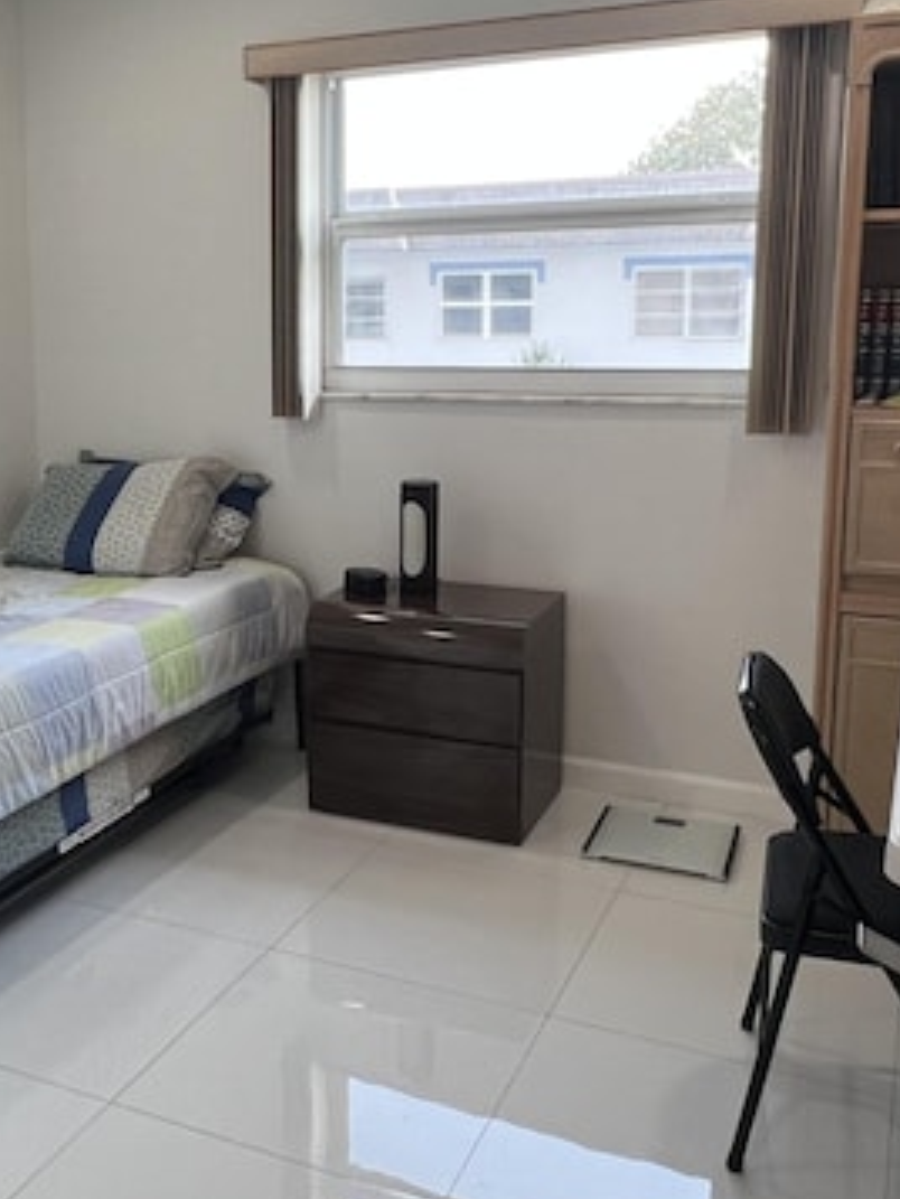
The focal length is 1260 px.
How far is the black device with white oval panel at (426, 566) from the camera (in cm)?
356.8
